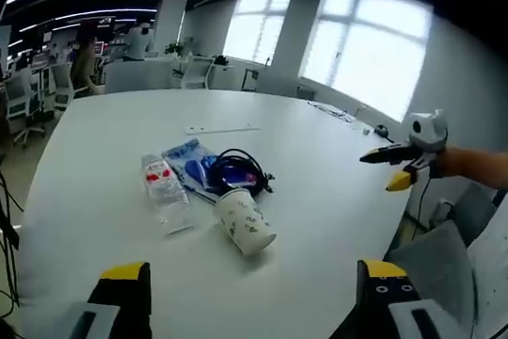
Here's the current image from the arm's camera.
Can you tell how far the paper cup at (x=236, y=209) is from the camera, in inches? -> 10.6 inches
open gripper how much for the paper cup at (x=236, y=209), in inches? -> 2.1 inches
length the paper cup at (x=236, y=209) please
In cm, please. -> 9.3 centimeters
